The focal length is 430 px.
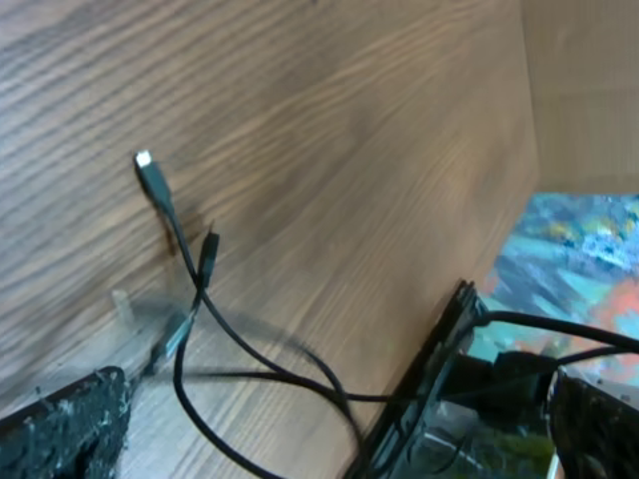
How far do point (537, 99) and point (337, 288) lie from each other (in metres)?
0.646

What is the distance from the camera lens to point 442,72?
55.2cm

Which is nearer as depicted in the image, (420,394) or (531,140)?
(420,394)

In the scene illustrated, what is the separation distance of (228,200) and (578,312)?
1.064 metres

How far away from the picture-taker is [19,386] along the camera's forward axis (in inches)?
9.41

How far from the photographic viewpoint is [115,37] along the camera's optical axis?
260 millimetres

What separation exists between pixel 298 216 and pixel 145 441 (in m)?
0.204

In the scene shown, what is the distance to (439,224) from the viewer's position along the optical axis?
1.899ft

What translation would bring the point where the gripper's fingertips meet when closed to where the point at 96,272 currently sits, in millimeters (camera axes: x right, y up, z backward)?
(-137, 15, -169)

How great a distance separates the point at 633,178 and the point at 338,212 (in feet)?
2.304

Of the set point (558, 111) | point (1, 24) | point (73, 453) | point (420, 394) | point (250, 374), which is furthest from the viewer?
point (558, 111)

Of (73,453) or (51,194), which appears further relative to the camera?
(51,194)

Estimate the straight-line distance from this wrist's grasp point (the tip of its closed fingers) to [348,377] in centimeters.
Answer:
37.7

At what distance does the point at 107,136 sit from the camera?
0.262 metres

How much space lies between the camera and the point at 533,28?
0.749 metres

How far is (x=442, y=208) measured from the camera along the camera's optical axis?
1.909 ft

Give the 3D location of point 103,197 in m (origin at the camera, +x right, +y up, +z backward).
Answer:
(-0.127, 0.025, -0.263)

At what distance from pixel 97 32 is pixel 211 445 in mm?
289

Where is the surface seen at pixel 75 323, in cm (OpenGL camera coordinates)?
(-14.0, -4.9, -25.7)

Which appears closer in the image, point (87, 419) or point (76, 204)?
point (87, 419)

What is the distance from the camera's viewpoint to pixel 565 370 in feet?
1.461

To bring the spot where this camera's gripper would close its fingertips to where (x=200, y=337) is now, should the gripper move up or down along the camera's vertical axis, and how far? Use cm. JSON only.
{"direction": "down", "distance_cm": 3.7}

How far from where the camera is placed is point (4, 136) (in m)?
0.226

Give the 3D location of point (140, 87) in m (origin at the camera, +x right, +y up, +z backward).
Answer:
(-0.110, 0.094, -0.273)

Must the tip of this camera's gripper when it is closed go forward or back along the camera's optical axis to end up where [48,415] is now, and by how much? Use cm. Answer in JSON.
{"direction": "back", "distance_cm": 2.3}

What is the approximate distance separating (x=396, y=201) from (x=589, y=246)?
706 mm

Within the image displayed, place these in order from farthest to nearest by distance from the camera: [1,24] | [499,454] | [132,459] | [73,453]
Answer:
[499,454], [132,459], [1,24], [73,453]
